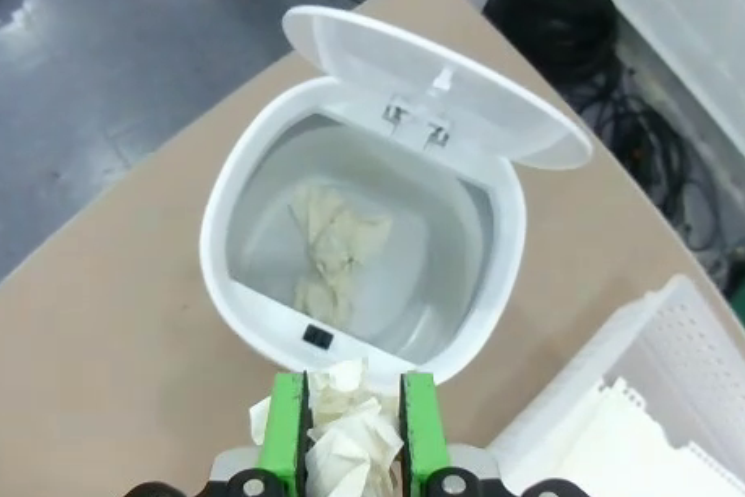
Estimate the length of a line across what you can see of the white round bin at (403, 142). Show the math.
Physical size ~ 13.2 cm
Edge pixels: (233, 153), (516, 271)
Apparent size = sqrt((516 - 233)**2 + (271 - 153)**2) = 307 px
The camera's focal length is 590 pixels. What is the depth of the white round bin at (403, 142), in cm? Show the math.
Depth = focal length * physical size / apparent size = 590 * 13.2 / 307 = 25.4 cm
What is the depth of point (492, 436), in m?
0.370
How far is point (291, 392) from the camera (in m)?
0.134
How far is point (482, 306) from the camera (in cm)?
24.9
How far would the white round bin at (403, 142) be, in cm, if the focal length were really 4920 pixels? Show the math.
Depth = focal length * physical size / apparent size = 4920 * 13.2 / 307 = 211.5 cm
